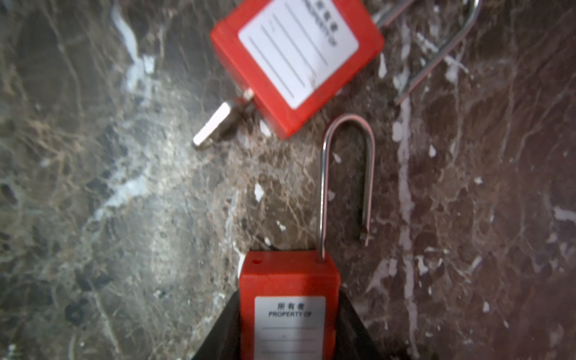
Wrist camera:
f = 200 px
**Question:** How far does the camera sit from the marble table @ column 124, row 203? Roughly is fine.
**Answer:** 9 centimeters from the camera.

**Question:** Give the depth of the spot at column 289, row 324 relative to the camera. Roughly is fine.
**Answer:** That's 8 centimeters.

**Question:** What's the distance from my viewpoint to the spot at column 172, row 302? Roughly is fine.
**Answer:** The camera is 9 centimeters from the spot at column 172, row 302.

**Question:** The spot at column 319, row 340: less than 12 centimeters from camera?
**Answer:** Yes.

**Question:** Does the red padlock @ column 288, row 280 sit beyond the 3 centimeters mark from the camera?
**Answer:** Yes.

